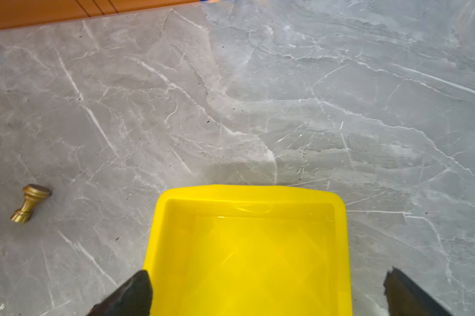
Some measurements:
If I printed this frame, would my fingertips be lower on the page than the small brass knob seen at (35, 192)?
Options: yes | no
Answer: yes
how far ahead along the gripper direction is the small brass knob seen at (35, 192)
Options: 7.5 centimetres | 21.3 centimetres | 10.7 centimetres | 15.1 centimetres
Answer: 21.3 centimetres
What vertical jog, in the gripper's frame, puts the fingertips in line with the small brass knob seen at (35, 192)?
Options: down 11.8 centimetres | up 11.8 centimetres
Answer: down 11.8 centimetres
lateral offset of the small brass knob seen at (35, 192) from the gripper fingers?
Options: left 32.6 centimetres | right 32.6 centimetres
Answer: left 32.6 centimetres
